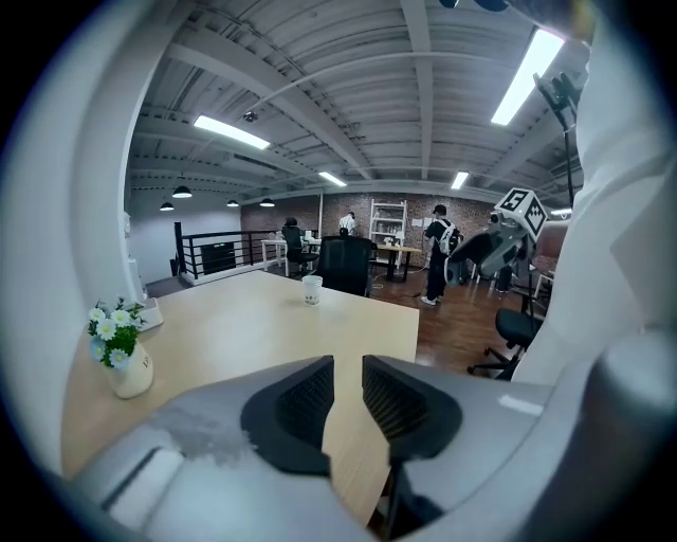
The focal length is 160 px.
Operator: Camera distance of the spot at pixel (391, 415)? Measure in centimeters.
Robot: Somewhere near 7.7 cm.
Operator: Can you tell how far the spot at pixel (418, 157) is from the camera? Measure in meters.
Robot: Maybe 2.923 m.
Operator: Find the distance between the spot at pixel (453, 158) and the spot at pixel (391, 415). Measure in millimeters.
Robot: My estimate is 4292 mm.
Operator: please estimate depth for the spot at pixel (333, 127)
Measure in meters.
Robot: Close to 2.143 m.
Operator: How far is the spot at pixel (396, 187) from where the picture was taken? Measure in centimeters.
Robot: Estimated at 428.9 cm.
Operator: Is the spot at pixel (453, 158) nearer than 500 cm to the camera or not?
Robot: yes
